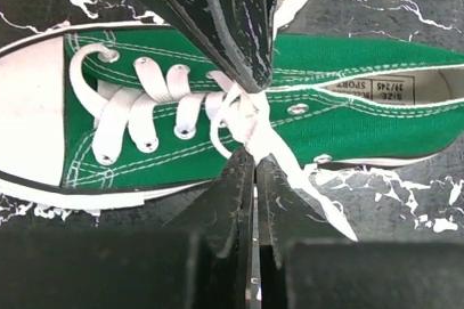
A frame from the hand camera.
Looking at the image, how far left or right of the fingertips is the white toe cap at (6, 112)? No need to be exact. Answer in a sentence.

The side-to-side move that centers the gripper on the white toe cap at (6, 112) is 11 cm to the left.

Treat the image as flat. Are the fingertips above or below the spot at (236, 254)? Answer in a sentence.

The fingertips appear above the spot at (236, 254) in the image.

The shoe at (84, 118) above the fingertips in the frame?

Yes.

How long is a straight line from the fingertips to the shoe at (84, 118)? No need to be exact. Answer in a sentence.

Measured at the fingertips, my distance to the shoe at (84, 118) is 9 cm.

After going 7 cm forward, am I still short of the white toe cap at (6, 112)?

No

